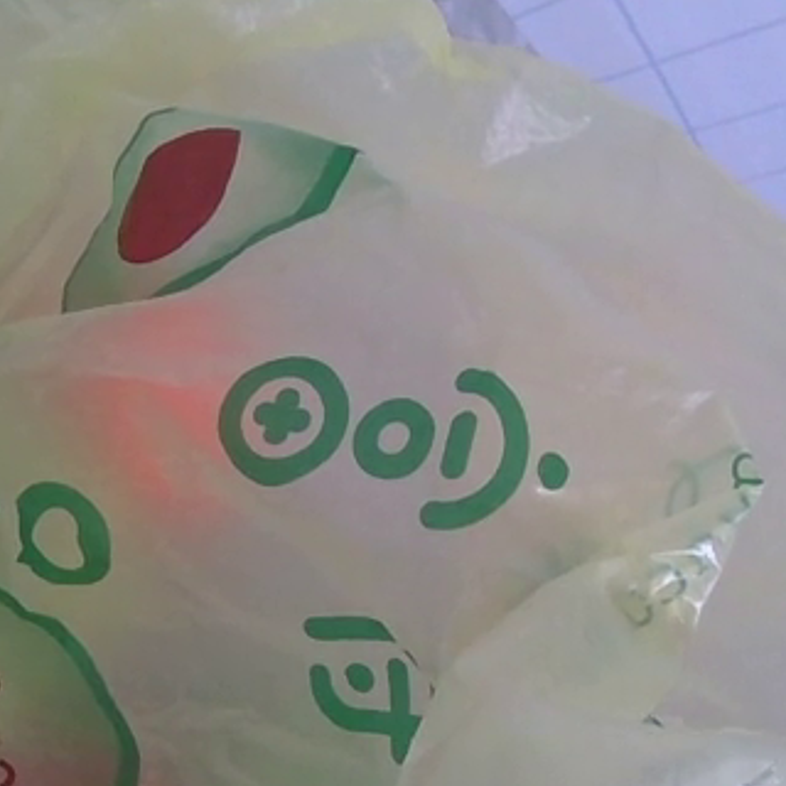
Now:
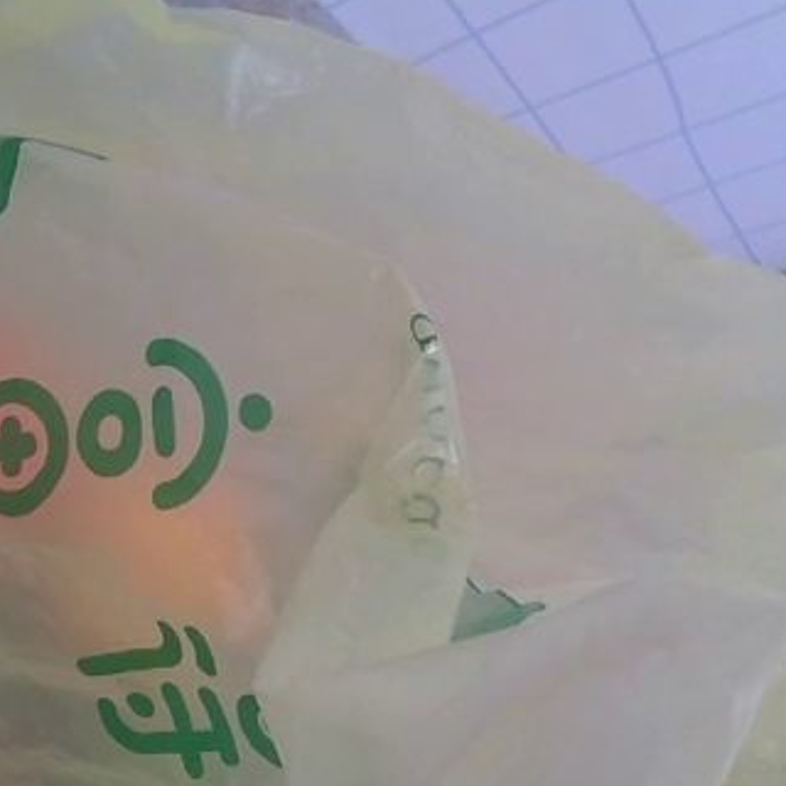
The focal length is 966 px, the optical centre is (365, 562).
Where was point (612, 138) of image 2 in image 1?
[737, 101]
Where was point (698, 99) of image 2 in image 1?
out of view
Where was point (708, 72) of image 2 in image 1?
out of view
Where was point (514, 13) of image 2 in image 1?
out of view
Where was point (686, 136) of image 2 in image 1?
out of view
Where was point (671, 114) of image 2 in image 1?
out of view
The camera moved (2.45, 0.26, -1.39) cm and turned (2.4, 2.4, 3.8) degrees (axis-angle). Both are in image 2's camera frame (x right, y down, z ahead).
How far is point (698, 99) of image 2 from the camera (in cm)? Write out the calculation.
Match in image 1: out of view, so can't triangulate
Depth ≈ 57.4 cm
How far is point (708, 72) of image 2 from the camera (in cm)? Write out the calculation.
Match in image 1: out of view, so can't triangulate
Depth ≈ 55.1 cm
